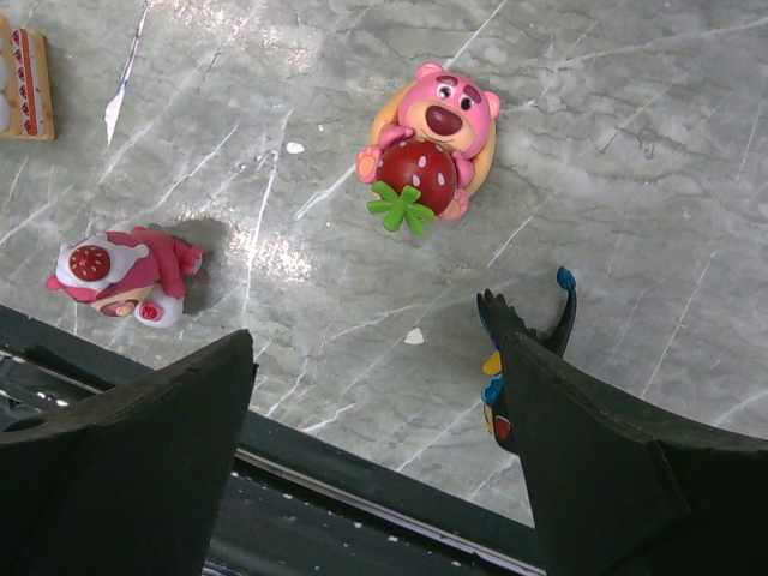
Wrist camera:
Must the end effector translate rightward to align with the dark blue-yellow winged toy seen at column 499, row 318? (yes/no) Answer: Yes
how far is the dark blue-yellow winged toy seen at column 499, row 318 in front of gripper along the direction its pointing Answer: 3.4 cm
